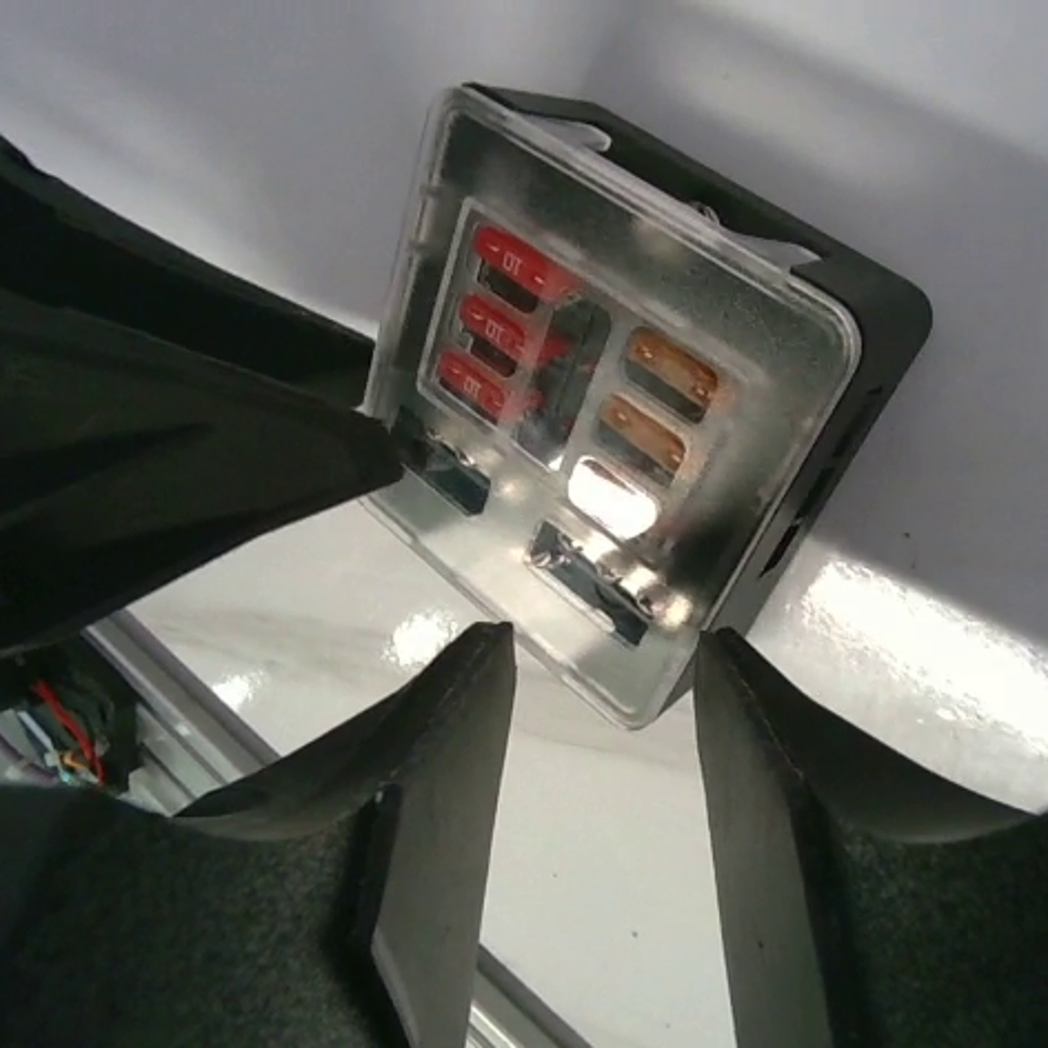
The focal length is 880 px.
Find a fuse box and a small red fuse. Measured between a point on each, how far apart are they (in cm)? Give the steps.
Fuse box: at (636, 371), depth ≈ 13.9 cm
Small red fuse: at (502, 249), depth ≈ 14.6 cm
Difference across the image ≈ 3.1 cm
Depth difference = 14.6 - 13.9 = 0.7 cm
Distance = √(difference across the image² + depth difference²) = √(3.1² + 0.7²) = 3.2 cm
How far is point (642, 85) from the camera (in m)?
0.16
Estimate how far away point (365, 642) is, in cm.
27.3
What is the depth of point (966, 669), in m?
0.16
